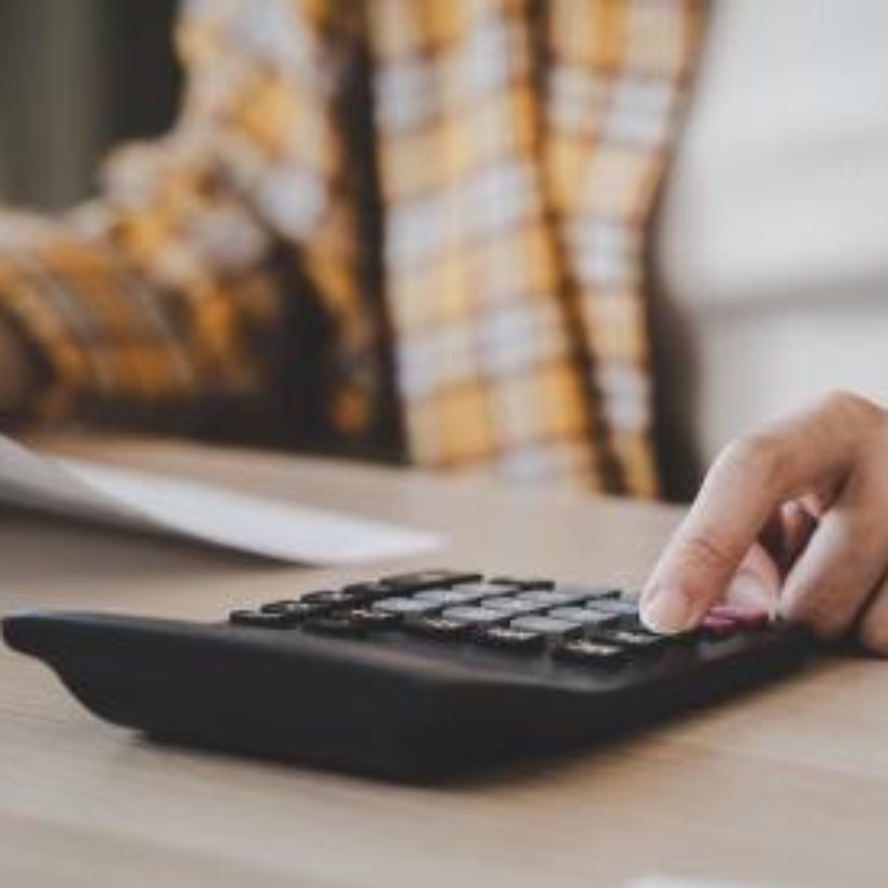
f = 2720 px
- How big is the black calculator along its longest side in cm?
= 17.0
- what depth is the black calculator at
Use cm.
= 56.2
